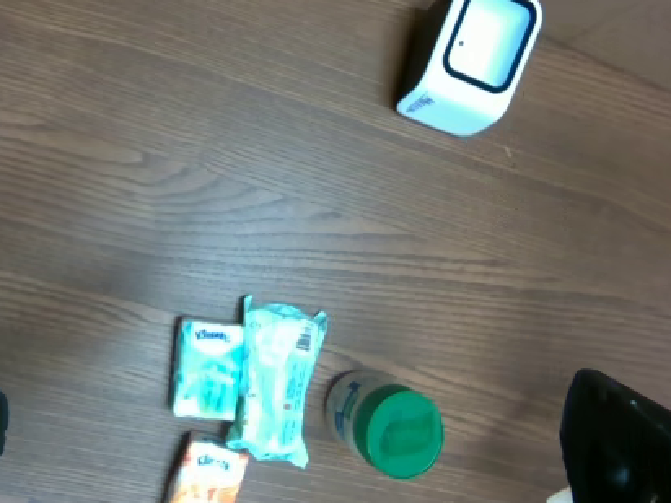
How far are the gripper fingertips from the green packet at column 210, row 342? Answer in cm.
about 33.4 centimetres
